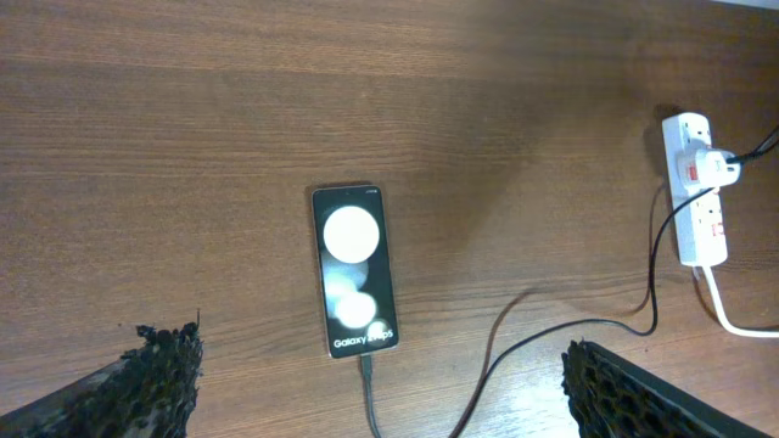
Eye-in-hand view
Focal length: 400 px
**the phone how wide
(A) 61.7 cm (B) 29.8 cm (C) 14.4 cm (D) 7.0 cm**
D

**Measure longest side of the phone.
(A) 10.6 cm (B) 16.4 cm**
B

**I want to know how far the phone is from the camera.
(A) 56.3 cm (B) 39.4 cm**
B

